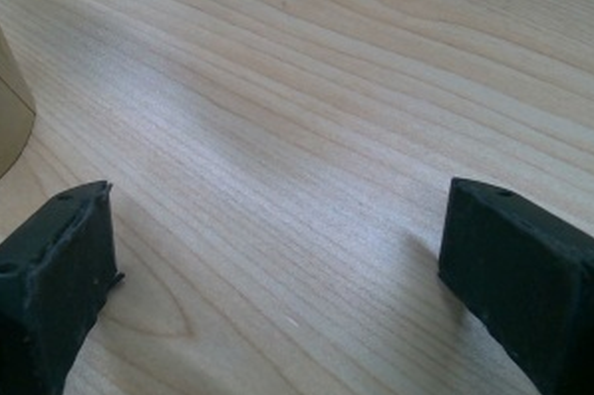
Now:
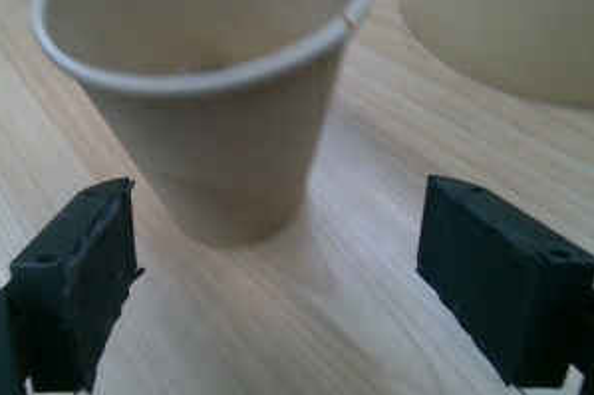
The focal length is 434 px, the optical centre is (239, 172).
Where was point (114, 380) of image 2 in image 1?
out of view
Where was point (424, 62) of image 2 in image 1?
out of view
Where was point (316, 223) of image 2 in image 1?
[45, 161]
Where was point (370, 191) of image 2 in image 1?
[114, 111]
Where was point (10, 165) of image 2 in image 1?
out of view
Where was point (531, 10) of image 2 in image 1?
out of view
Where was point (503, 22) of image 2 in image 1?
out of view
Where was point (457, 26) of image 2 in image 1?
out of view
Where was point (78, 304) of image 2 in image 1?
on the gripper
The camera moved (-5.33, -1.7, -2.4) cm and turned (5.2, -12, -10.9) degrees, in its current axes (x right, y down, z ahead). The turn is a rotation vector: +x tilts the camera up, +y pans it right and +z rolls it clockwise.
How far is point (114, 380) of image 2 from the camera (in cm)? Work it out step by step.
Same point in image 1: out of view, so can't triangulate
Estimated depth ≈ 12.3 cm
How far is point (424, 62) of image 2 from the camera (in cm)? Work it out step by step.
Same point in image 1: out of view, so can't triangulate
Estimated depth ≈ 19.1 cm
